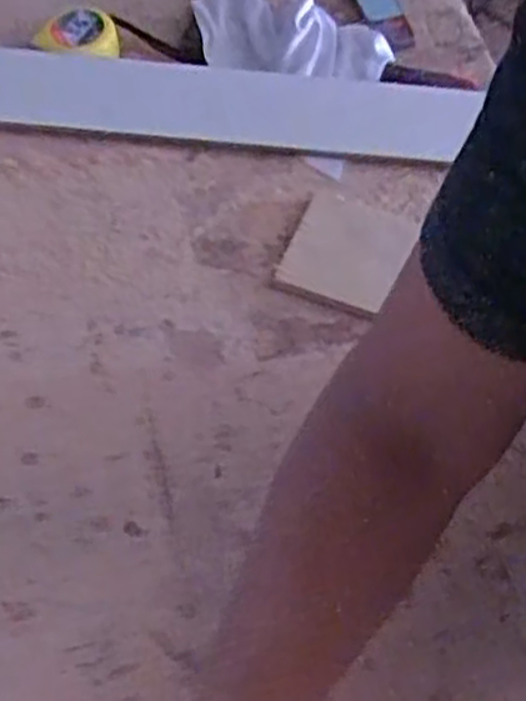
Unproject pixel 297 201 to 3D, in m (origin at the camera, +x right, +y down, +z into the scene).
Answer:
(0.033, -0.125, 0.740)

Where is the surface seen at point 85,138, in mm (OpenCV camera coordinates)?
(-153, -183, 782)

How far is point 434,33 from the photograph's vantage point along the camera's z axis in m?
0.876

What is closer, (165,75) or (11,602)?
(11,602)

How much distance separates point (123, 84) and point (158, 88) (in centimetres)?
3.0

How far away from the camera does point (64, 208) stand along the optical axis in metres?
0.747

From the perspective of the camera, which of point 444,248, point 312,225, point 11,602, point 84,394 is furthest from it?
point 312,225

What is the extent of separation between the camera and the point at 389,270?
0.688 meters

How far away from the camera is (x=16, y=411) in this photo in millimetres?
649

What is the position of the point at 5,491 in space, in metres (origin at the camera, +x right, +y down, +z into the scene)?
(-0.183, 0.104, 0.612)

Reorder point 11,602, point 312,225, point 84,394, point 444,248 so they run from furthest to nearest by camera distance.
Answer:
point 312,225 → point 84,394 → point 11,602 → point 444,248

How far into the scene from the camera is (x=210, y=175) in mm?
759

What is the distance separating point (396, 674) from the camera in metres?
0.535

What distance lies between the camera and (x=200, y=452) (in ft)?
2.017

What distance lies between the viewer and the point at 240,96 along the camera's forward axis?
76.9 centimetres

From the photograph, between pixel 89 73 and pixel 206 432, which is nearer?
pixel 206 432

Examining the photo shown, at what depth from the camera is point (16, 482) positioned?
61.5cm

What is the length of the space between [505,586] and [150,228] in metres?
0.407

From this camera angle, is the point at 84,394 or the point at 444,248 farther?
the point at 84,394

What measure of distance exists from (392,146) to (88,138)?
0.270m

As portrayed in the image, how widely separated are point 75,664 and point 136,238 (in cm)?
34.6

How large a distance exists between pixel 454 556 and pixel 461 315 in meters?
0.304

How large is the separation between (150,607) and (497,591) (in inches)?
9.52
